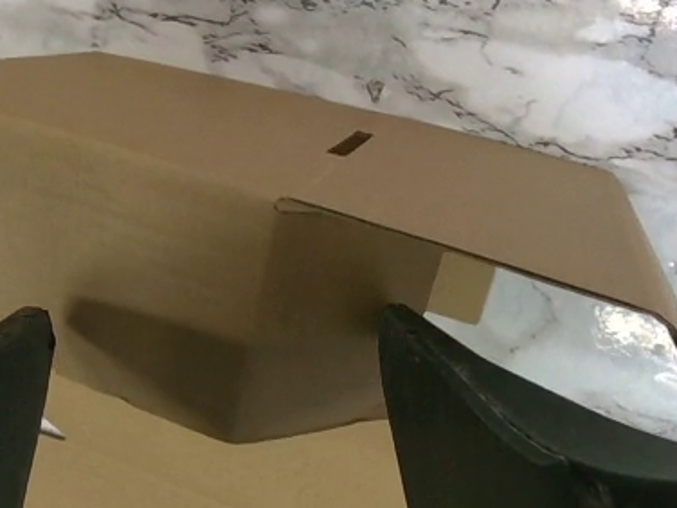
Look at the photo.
- How far is the brown cardboard paper box at (213, 233) laterally from where the fingertips are? Answer in centimetres. Return JSON. Count right as positive.
- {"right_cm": 0.1}
